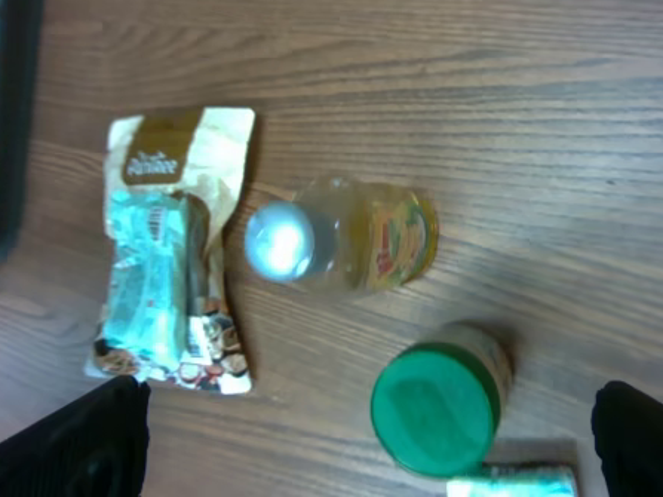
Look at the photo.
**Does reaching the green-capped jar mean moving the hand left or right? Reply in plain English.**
right

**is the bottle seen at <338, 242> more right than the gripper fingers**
no

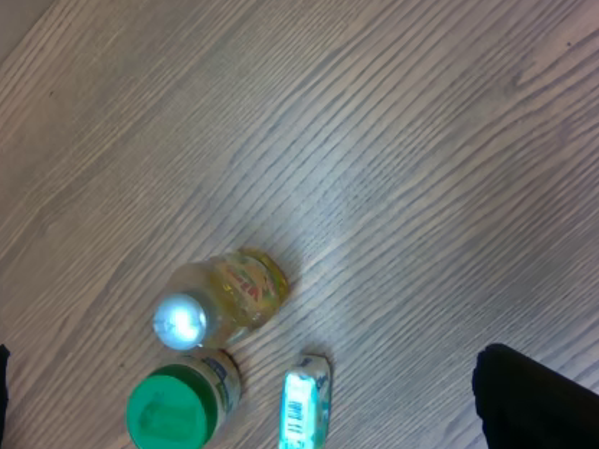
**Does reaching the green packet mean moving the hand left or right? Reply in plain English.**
right

